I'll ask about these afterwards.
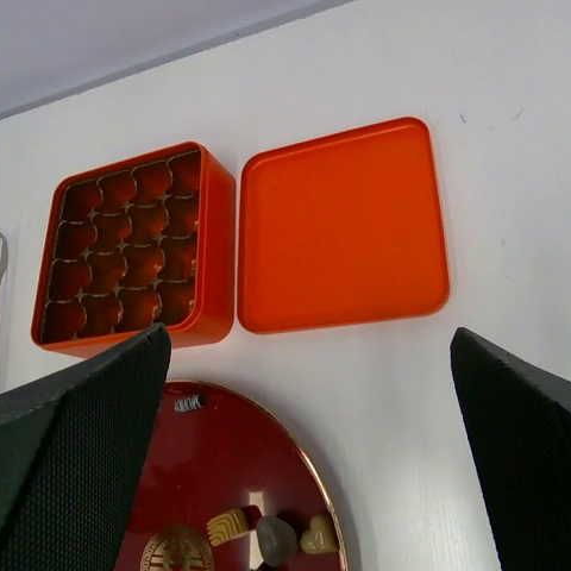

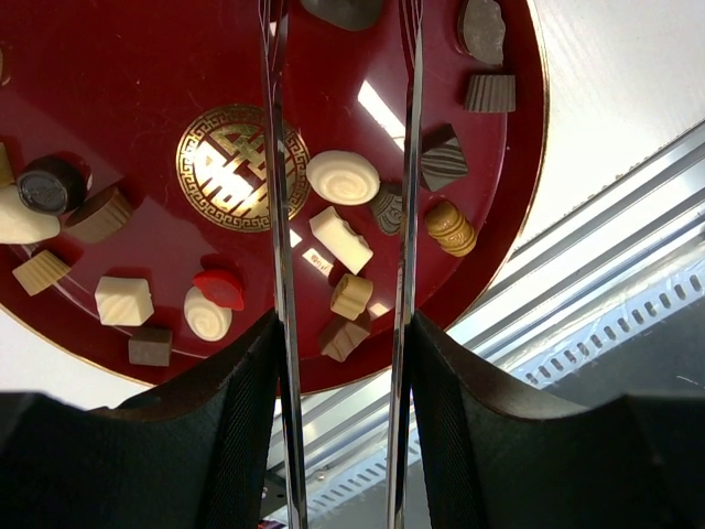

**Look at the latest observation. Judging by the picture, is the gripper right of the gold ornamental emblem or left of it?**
right

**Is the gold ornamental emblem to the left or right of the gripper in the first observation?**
left

